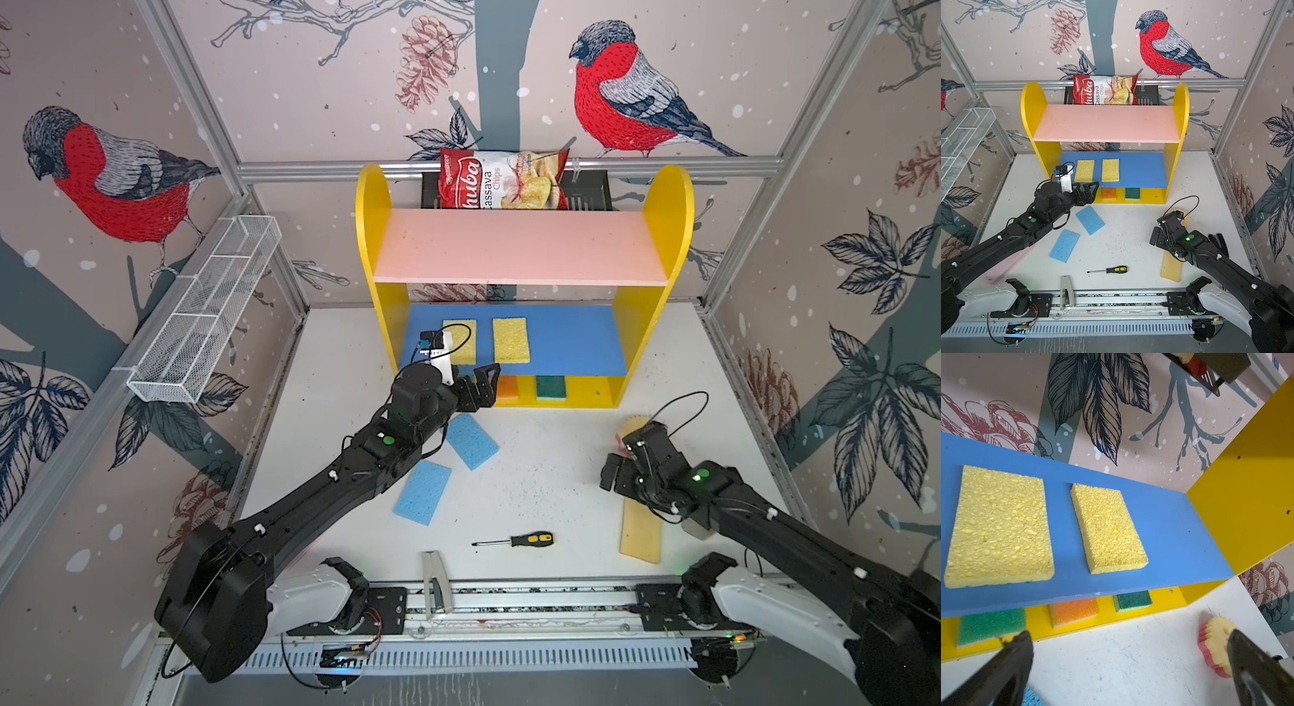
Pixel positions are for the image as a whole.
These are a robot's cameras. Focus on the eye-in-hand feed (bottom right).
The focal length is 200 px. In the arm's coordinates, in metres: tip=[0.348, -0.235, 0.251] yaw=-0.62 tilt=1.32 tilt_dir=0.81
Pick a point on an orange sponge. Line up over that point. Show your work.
Orange sponge: pixel (1074, 611)
Where the gripper would land: (1066, 683)
Error right in the picture: about 0.023 m
Error up in the picture: about 0.101 m
Picture right, in the arm's axes = (cos(yaw), sin(yaw)) = (cos(-0.62), sin(-0.62)) = (0.814, -0.581)
Picture up, in the arm's axes = (-sin(yaw), cos(yaw)) = (0.581, 0.814)
Move = error right * picture right + error up * picture up = 0.023 * (0.814, -0.581) + 0.101 * (0.581, 0.814) = (0.077, 0.069) m
Goal = tip + move = (0.348, -0.235) + (0.077, 0.069) = (0.425, -0.166) m
Distance to move = sqrt(0.077^2 + 0.069^2) = 0.103 m
Lined up to begin with (within 0.02 m)? 0.103 >= 0.02, so no
